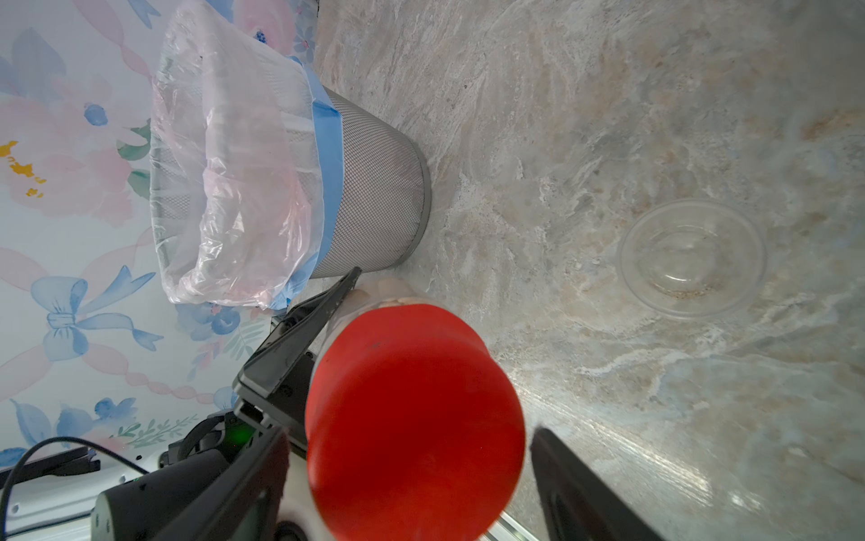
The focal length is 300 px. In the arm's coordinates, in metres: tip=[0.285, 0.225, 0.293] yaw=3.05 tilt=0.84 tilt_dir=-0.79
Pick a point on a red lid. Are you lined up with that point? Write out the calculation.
Red lid: at (416, 431)
Where the gripper would land, going straight down: (415, 443)
Error right in the image: about 0.009 m
Error up in the image: about 0.010 m
Image right, in the arm's axes = (cos(yaw), sin(yaw)) = (cos(3.05), sin(3.05)) = (-0.996, 0.091)
Image up, in the arm's axes = (-sin(yaw), cos(yaw)) = (-0.091, -0.996)
Move = error right * image right + error up * image up = 0.009 * (-0.996, 0.091) + 0.010 * (-0.091, -0.996) = (-0.010, -0.009) m
New position = tip + move = (0.285, 0.225) + (-0.010, -0.009) = (0.275, 0.216) m
Length of the move = sqrt((-0.010)^2 + (-0.009)^2) = 0.013 m
Lined up (within 0.02 m)? 0.013 < 0.02, so yes
